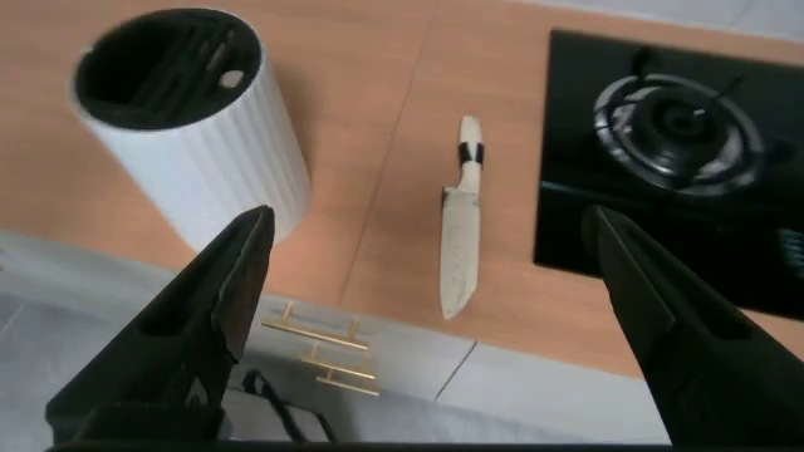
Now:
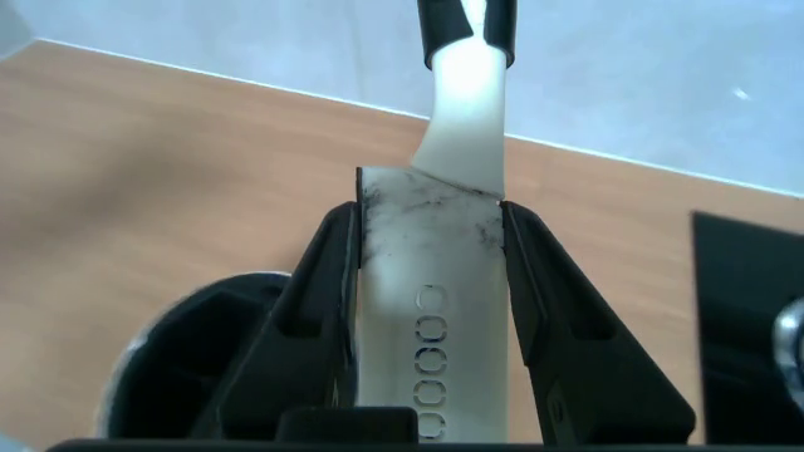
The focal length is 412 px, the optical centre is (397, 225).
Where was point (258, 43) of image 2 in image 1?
out of view
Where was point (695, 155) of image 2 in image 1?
out of view
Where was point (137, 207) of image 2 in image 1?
[38, 45]
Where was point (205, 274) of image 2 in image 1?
hidden
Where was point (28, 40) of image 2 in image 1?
out of view
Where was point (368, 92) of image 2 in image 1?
out of view
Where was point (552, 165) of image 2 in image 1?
out of view
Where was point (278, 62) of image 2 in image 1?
out of view
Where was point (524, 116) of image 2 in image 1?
out of view
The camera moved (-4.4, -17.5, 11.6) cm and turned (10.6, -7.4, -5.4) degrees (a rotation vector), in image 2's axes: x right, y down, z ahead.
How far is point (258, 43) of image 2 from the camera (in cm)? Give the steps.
Same point in image 1: out of view, so can't triangulate
Depth by eye ≈ 69.3 cm
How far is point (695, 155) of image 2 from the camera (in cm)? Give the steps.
Same point in image 1: out of view, so can't triangulate
Depth by eye ≈ 55.1 cm
